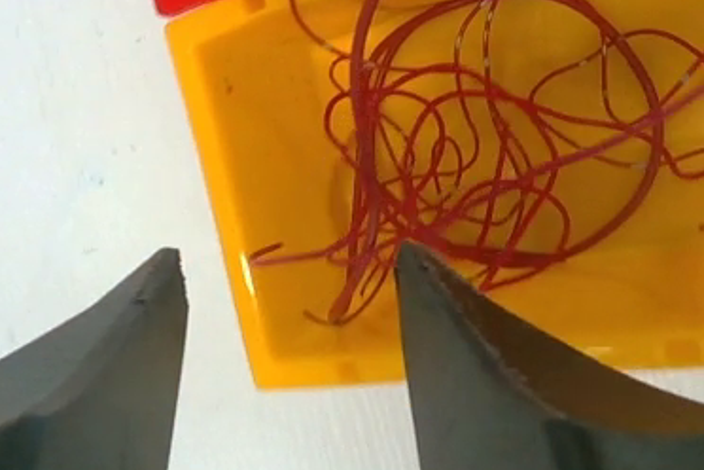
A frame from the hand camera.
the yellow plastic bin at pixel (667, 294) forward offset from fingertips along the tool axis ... 0.8in.
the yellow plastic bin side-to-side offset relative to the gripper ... 4.0in right.
